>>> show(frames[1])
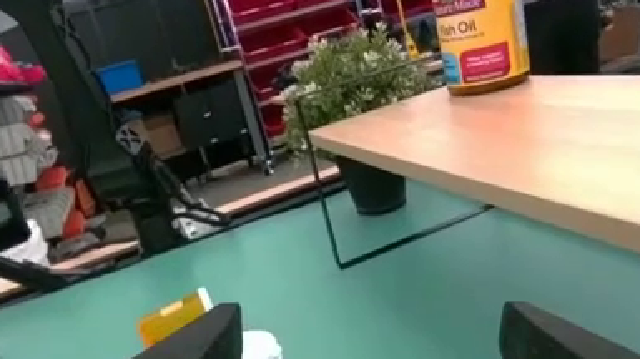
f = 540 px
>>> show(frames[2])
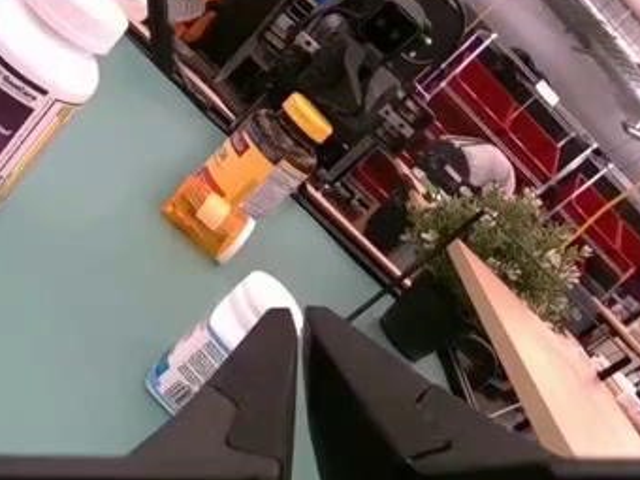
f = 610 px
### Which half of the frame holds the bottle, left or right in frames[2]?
Left

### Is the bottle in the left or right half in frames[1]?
Right

